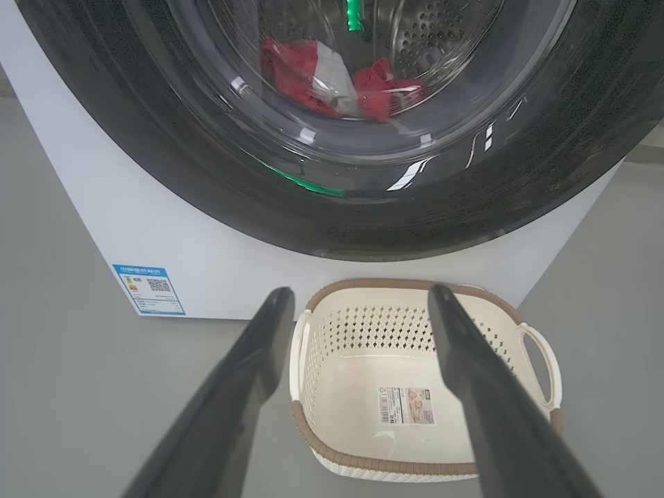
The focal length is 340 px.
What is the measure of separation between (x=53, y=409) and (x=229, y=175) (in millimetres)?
425

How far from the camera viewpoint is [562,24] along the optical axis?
0.901ft

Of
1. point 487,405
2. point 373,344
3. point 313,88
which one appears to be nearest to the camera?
point 487,405

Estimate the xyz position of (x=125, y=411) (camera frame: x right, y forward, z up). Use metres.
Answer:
(-0.282, 0.467, -0.223)

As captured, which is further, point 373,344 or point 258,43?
point 373,344

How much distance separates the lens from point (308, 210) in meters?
0.35

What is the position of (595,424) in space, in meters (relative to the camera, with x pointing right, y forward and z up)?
(0.415, 0.475, -0.277)

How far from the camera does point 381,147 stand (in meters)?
0.36

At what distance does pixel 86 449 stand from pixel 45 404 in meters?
0.10

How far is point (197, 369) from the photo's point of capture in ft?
1.69

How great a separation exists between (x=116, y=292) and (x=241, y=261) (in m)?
0.30

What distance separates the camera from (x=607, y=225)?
34.79 inches

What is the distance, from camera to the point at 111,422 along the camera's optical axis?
45.6 cm

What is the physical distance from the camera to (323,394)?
49.4cm

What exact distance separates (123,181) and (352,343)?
37.8 centimetres

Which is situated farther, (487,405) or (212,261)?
(212,261)

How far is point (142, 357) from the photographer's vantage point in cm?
52.7

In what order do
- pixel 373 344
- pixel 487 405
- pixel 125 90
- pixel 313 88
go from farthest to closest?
pixel 373 344
pixel 313 88
pixel 125 90
pixel 487 405

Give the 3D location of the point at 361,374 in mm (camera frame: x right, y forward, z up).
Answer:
(47, 522, -200)

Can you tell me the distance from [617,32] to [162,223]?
1.552ft

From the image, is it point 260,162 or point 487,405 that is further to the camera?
point 260,162

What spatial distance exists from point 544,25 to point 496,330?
0.37 metres

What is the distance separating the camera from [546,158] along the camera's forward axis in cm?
29.2
